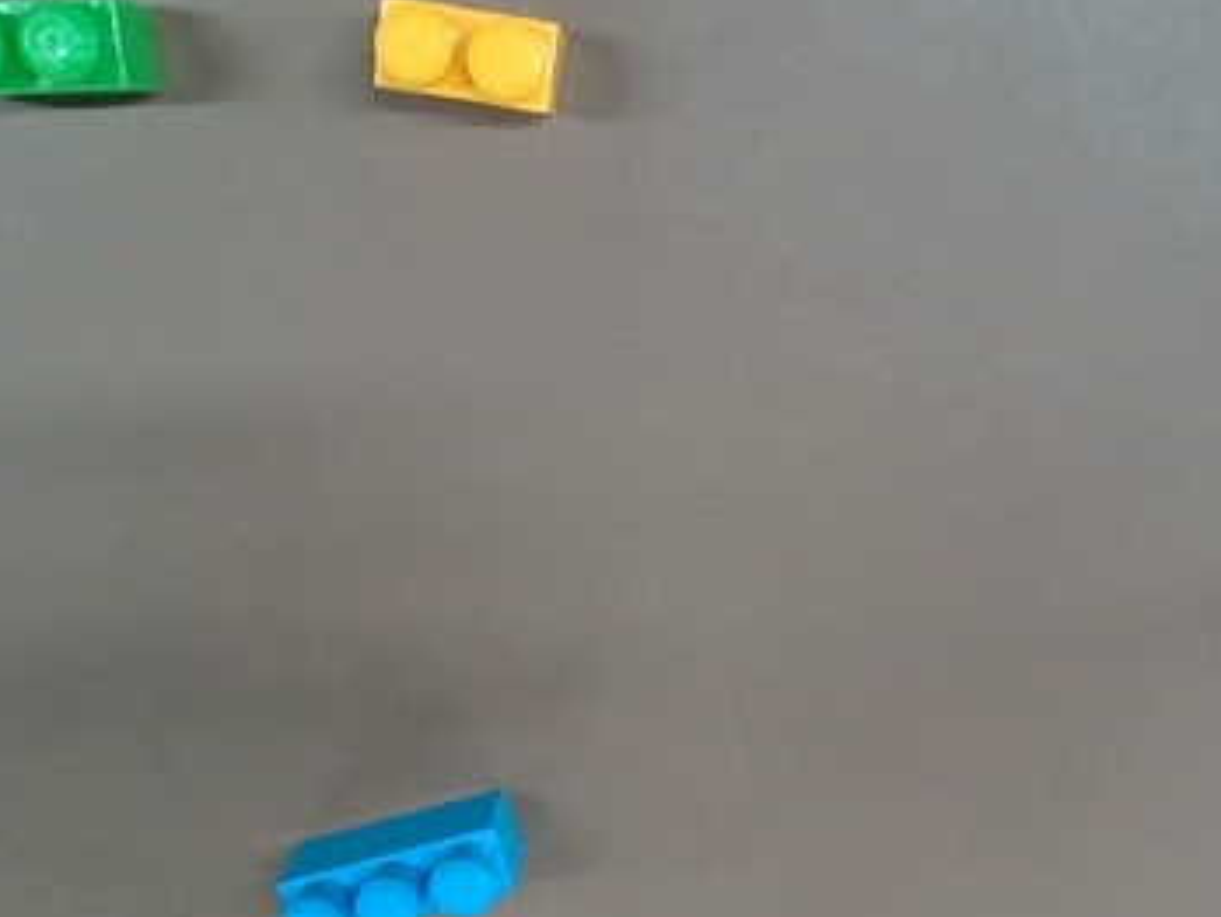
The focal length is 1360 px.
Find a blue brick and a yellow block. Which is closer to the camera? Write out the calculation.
Blue brick: at (453, 855), depth: about 55.6 cm
Yellow block: at (453, 50), depth: about 47.5 cm
Compare the depths: 47.5 < 55.6
Answer: yellow block
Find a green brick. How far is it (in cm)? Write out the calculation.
Pixel: (40, 47)
Opposite edges: (40, 1), (43, 96)
Size in pixels = sqrt((43 - 40)^2 + (96 - 1)^2) = 95 px
Physical size: about 3.1 cm
Distance from the camera = focal length * physical size / size in pixels = 1360 * 3.1 / 95 = 44.4 cm
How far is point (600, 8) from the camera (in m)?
0.510
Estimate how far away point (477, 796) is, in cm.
59.6
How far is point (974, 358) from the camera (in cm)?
55.2
